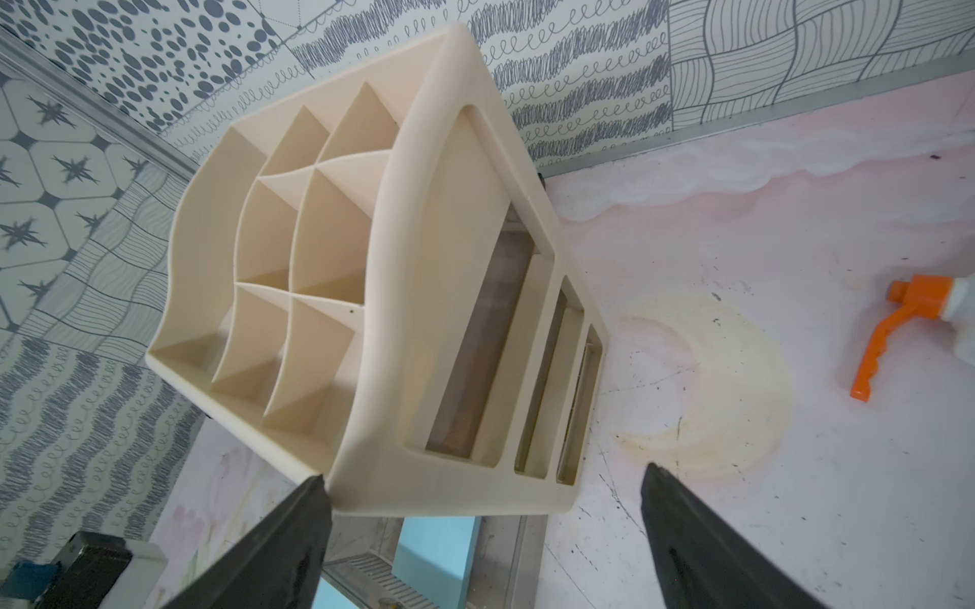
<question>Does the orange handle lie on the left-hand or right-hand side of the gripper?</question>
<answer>Right.</answer>
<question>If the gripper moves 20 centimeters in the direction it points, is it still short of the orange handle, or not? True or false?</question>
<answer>False.</answer>
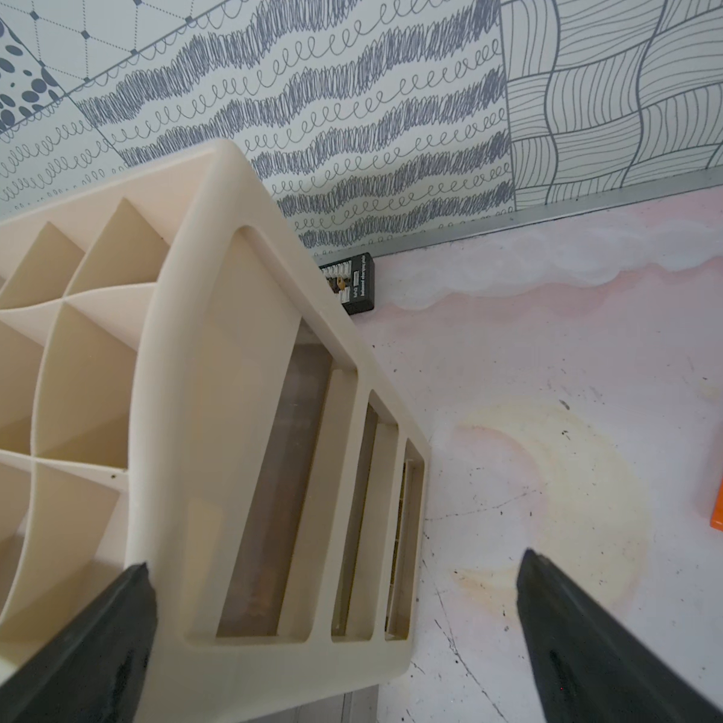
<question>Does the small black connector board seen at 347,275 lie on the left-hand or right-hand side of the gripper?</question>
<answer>Right.</answer>
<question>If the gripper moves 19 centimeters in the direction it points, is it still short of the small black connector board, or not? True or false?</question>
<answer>True.</answer>
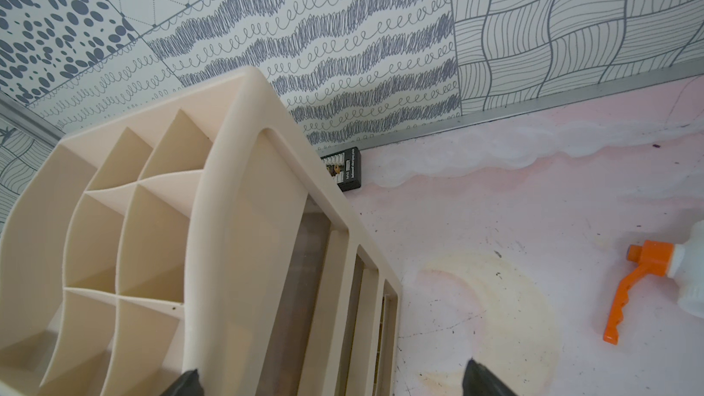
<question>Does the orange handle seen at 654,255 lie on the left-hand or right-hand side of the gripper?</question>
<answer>Right.</answer>
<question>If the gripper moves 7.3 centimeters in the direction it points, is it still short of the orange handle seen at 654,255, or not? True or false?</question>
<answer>True.</answer>
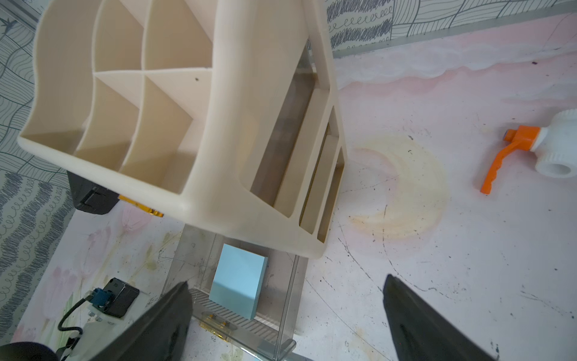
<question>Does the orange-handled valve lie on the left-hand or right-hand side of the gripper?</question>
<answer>Right.</answer>
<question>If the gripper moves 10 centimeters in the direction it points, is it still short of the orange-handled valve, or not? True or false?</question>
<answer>True.</answer>
